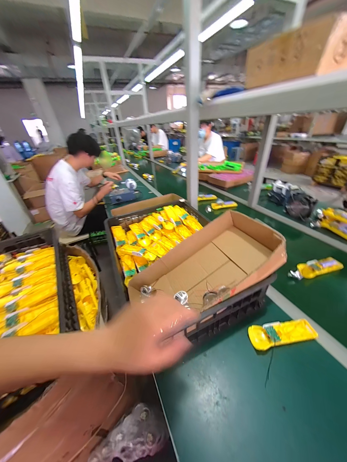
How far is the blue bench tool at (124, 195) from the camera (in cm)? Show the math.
Edges: (108, 198), (137, 192)
Physical span parallel to the image plane ≈ 23.0 cm
Span in the image = √((137 − 108)² + (198 − 192)²) = 30 px
Focal length ≈ 160 px
Distance from the camera = focal length × physical span ÷ span in the image = 160 × 23.0 ÷ 30 = 122.7 cm
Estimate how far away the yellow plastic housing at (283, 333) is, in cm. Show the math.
Edges: (249, 340), (315, 330)
Physical span parallel to the image plane ≈ 17.3 cm
Span in the image = √((315 − 249)² + (340 − 330)²) = 67 px
Distance from the camera = focal length × physical span ÷ span in the image = 160 × 17.3 ÷ 67 = 41.3 cm
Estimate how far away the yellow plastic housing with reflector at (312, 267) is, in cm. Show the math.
Edges: (287, 276), (339, 261)
Physical span parallel to the image plane ≈ 19.3 cm
Span in the image = √((339 − 287)² + (276 − 261)²) = 54 px
Distance from the camera = focal length × physical span ÷ span in the image = 160 × 19.3 ÷ 54 = 57.2 cm
